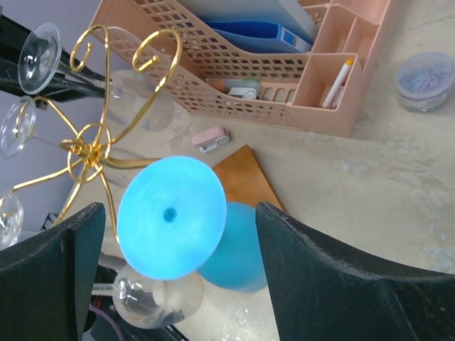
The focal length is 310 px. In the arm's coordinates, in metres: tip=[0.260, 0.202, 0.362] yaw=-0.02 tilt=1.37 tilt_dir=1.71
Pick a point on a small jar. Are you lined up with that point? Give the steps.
Small jar: pixel (425, 74)
Where the gripper would land, going straight down: (211, 220)
Gap right in the image ~ 0.152 m
Gap up in the image ~ 0.221 m
Image right, in the arm's axes = (cos(yaw), sin(yaw)) = (cos(-0.02), sin(-0.02)) = (1.000, -0.020)
Image up, in the arm's axes = (-sin(yaw), cos(yaw)) = (0.020, 1.000)
Move = gap right * image right + gap up * image up = 0.152 * (1.000, -0.020) + 0.221 * (0.020, 1.000) = (0.156, 0.218) m
New position = tip + move = (0.260, 0.202) + (0.156, 0.218) = (0.416, 0.420) m
Length of the move = sqrt(0.156**2 + 0.218**2) = 0.268 m
Lined up (within 0.02 m)? 0.268 >= 0.02, so no
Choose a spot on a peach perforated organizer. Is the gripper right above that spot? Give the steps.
Peach perforated organizer: pixel (279, 108)
Where the gripper would land, going straight down: (211, 220)
Gap right in the image ~ -0.025 m, ignoring height (the point only appears right of the landing spot because of the viewpoint)
Gap up in the image ~ 0.233 m
Image right, in the arm's axes = (cos(yaw), sin(yaw)) = (cos(-0.02), sin(-0.02)) = (1.000, -0.020)
Image up, in the arm's axes = (-sin(yaw), cos(yaw)) = (0.020, 1.000)
Move = gap right * image right + gap up * image up = -0.025 * (1.000, -0.020) + 0.233 * (0.020, 1.000) = (-0.020, 0.234) m
New position = tip + move = (0.260, 0.202) + (-0.020, 0.234) = (0.240, 0.436) m
Length of the move = sqrt((-0.020)**2 + 0.234**2) = 0.235 m
Lined up (within 0.02 m)? 0.235 >= 0.02, so no
